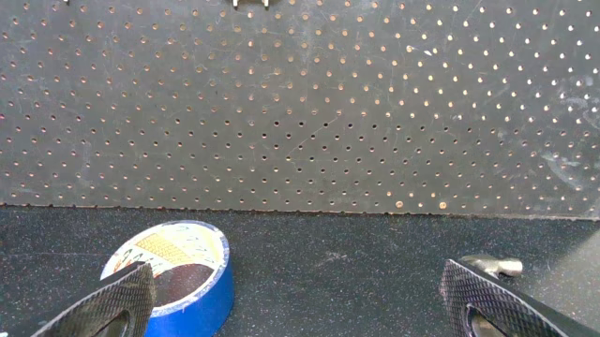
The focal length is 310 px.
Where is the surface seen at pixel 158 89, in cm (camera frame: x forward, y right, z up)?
(30.7, -14.0, 8.2)

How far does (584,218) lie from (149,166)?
50.5cm

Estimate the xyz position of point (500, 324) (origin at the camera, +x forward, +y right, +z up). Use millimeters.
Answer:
(71, 47, -36)

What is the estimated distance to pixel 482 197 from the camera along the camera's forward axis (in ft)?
1.15

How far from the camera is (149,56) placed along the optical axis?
0.29m

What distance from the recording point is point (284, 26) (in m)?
0.28

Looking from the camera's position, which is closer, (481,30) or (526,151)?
(481,30)

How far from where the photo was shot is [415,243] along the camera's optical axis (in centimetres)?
31.9

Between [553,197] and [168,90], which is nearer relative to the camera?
[168,90]

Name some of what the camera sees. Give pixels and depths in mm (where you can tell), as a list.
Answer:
- hammer (487, 267)
- pegboard (376, 122): 317 mm

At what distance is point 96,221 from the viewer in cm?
33.5

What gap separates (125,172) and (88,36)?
13.9cm

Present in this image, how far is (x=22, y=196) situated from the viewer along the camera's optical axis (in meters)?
0.35

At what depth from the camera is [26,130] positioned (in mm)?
323

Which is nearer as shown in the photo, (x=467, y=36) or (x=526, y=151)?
(x=467, y=36)

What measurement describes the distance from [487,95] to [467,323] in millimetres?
293

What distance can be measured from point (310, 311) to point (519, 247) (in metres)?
0.23

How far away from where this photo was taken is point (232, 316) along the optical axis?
0.24 metres
